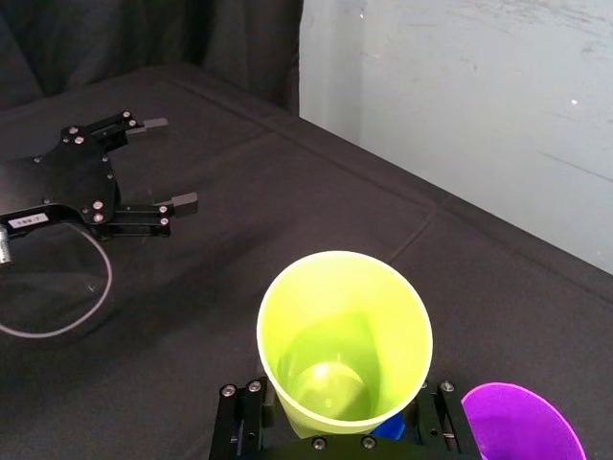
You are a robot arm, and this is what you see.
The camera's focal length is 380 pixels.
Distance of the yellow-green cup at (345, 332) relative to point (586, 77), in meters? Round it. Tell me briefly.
Best guess: 0.56 metres.
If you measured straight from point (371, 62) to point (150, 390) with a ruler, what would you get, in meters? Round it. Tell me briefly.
~0.70 metres
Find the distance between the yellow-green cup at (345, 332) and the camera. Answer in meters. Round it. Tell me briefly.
Roughly 0.18 metres.
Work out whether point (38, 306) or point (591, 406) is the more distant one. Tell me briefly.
Point (38, 306), it's more distant.
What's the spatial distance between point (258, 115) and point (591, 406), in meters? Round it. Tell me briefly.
Around 0.52 metres, point to point.
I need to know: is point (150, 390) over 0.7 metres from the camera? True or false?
false
